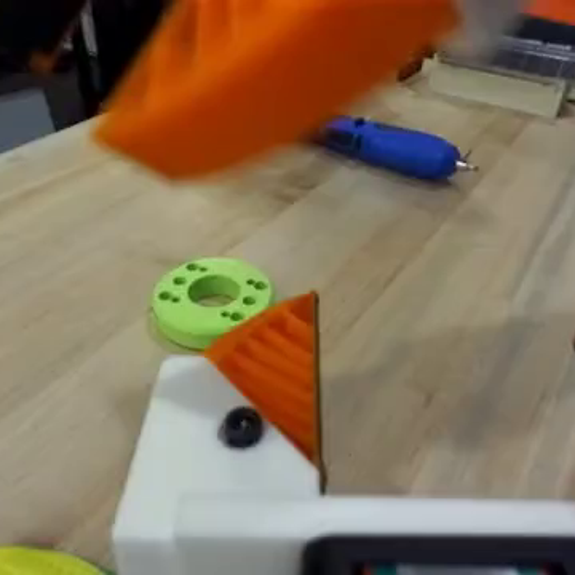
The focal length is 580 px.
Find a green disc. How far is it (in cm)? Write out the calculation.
Position in the image: (214, 289)
Edge pixels: (158, 329), (253, 266)
Size in pixels = sqrt((253 - 158)**2 + (329 - 266)**2) = 114 px
True size ~ 8.8 cm
Depth = focal length * true size / size in pixels = 580 * 8.8 / 114 = 44.8 cm
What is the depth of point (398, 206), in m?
0.587
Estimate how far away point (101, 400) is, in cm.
37.0
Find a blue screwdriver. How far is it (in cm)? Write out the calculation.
Position in the image: (412, 152)
Edge pixels: (392, 170), (402, 128)
Size in pixels = sqrt((402 - 392)**2 + (170 - 128)**2) = 43 px
True size ~ 4.5 cm
Depth = focal length * true size / size in pixels = 580 * 4.5 / 43 = 60.7 cm
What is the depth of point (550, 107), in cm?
79.7
